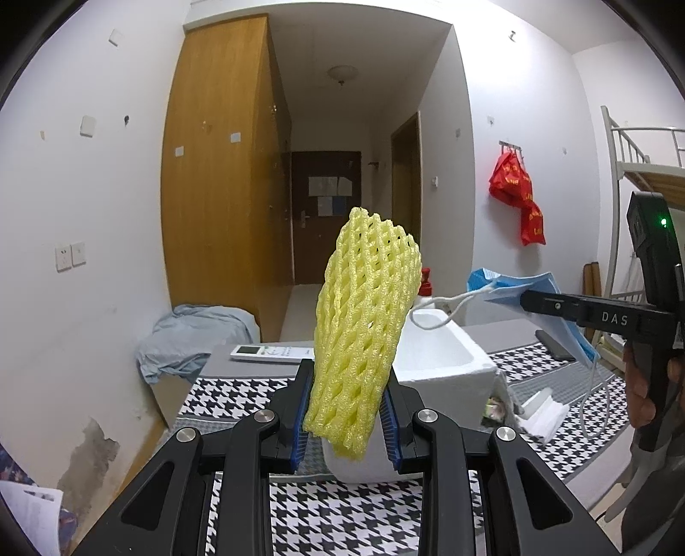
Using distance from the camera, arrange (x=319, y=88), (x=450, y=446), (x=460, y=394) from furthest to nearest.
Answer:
(x=319, y=88)
(x=460, y=394)
(x=450, y=446)

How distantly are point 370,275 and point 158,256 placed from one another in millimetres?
1587

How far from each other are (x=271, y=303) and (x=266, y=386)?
5.222 ft

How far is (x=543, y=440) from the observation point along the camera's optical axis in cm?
27.0

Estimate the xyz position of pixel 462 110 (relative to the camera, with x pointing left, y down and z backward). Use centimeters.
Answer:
(-75.1, -119.0, -124.0)

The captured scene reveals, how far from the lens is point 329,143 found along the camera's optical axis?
347.5 cm

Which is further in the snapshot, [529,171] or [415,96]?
[415,96]

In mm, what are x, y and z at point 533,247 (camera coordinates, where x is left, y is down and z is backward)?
(-1309, -350, -1461)

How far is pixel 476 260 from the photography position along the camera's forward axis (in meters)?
1.440

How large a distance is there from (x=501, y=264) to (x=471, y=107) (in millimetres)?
1021

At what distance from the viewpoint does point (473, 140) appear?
1226 mm

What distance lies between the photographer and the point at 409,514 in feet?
0.698

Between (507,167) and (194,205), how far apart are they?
1.841m

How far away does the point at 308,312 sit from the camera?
2.959m

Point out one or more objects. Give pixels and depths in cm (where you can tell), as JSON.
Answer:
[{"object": "yellow foam net sleeve", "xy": [364, 324]}, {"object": "white remote", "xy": [269, 353], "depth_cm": 54.5}, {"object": "mask", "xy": [519, 291], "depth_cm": 18.3}, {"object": "white foam box", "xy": [441, 355], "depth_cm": 32.7}]

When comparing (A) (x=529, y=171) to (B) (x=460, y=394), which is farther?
(A) (x=529, y=171)

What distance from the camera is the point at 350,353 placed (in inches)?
3.55

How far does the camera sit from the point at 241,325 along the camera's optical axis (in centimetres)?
133.3
